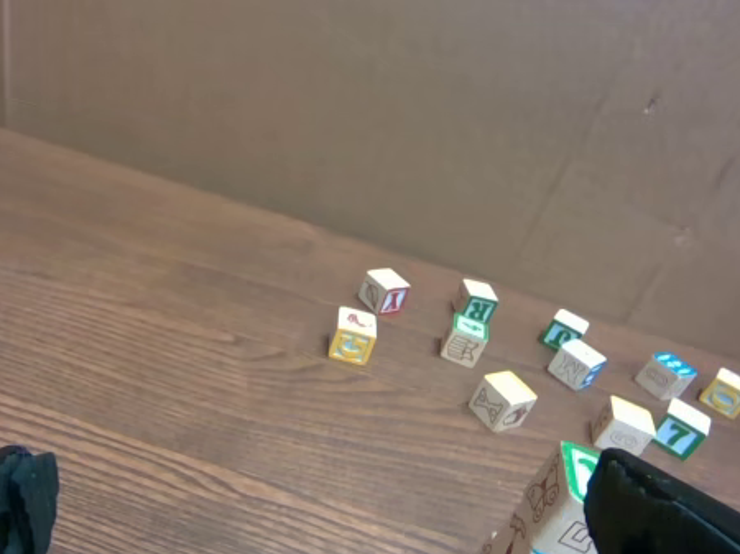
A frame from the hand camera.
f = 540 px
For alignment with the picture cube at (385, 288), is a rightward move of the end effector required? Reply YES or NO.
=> YES.
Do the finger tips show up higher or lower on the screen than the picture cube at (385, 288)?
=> Lower.
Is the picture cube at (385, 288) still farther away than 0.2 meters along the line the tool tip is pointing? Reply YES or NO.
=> YES.
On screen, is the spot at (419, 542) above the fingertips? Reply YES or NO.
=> NO.
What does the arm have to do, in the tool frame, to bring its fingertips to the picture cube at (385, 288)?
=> Right: 0.074 meters / down: 0.136 meters / forward: 0.357 meters.
